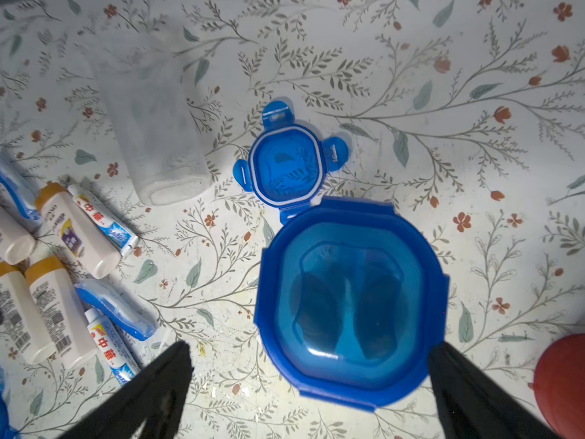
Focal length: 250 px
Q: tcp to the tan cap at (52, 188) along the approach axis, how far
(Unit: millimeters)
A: About 207mm.
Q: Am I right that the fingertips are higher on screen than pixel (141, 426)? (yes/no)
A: Yes.
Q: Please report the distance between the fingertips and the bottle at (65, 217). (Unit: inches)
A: Estimated at 13.5in.
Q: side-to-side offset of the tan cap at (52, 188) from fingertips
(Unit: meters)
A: Just about 0.310m left.
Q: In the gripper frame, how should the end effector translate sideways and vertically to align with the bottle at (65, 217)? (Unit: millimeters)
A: Move the gripper 285mm left and 38mm down.
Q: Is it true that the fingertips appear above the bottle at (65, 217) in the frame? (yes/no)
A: No.
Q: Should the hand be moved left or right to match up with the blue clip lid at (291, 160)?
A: For the blue clip lid at (291, 160), it's left.
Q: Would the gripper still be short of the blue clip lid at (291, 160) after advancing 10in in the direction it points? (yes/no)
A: No
